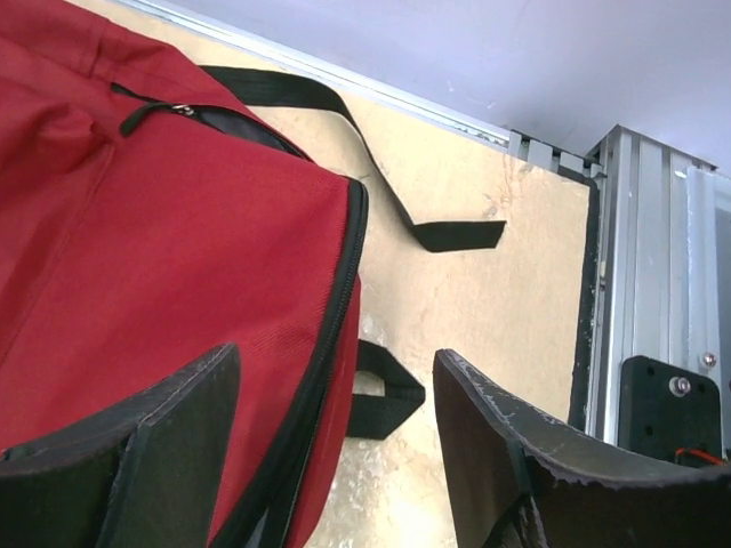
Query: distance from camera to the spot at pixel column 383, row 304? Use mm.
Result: Around 320 millimeters.
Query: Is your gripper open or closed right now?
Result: My gripper is open.
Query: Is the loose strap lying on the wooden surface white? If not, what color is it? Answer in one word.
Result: Black
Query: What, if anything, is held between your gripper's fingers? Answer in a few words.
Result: Nothing is being held
